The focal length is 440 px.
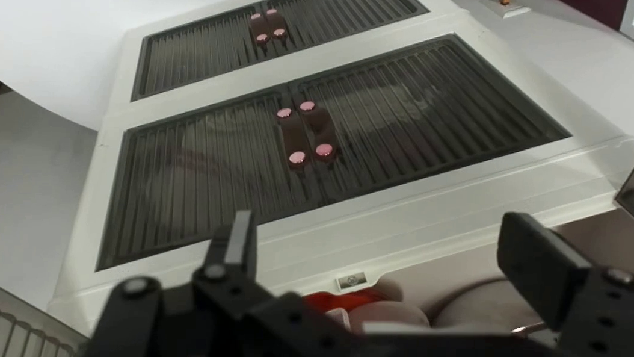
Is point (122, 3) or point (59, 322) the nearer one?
point (59, 322)

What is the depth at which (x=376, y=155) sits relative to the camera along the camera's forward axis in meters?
0.385

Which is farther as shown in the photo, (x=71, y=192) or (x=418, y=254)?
(x=71, y=192)

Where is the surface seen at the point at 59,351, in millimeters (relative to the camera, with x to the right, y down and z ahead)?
(-167, 113, 278)

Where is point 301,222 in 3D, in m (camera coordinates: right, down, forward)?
(-0.012, 0.034, 0.345)

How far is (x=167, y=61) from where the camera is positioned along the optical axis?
0.605m

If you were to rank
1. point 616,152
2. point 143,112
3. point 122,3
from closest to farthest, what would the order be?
point 616,152
point 143,112
point 122,3

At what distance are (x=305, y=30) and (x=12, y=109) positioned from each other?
3.563ft

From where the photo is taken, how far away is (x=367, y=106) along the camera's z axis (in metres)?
0.436

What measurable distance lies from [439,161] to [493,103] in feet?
0.277

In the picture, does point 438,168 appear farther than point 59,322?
Yes

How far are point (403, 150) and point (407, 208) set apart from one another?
68 millimetres

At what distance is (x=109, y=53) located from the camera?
72.8cm

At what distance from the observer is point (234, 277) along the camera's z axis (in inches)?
4.38

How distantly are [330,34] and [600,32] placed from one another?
0.842m

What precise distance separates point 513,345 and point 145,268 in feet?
1.021

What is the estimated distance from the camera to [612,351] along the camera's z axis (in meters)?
0.082

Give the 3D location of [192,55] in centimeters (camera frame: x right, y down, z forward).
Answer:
(-17.2, -16.9, 60.2)

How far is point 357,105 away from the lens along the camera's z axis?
0.441 m

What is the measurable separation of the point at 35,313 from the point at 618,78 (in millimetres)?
1108

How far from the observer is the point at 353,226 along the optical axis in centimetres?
33.4

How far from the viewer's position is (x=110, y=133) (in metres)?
0.492

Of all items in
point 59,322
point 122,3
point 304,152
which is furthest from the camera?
point 122,3
